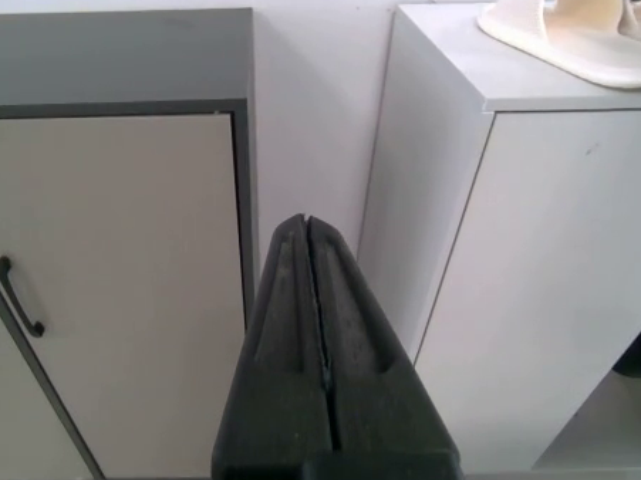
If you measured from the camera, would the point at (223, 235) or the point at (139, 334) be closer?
the point at (223, 235)
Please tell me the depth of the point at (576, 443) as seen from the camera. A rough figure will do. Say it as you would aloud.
seven hundred forty-eight millimetres
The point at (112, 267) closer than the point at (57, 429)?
yes
